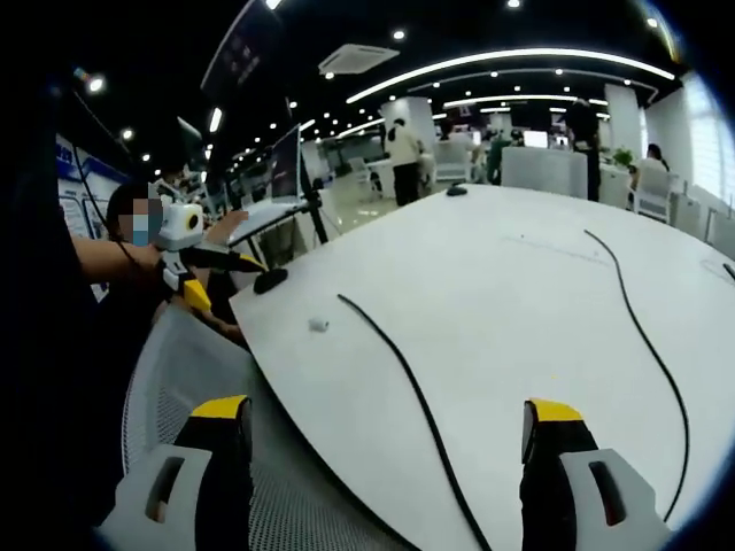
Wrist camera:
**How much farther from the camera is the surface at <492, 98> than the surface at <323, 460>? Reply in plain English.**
Around 3934 millimetres deeper.

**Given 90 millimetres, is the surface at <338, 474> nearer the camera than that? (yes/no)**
no

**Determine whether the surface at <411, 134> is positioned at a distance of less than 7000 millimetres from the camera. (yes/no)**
yes

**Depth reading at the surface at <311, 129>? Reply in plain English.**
Around 5038 millimetres.

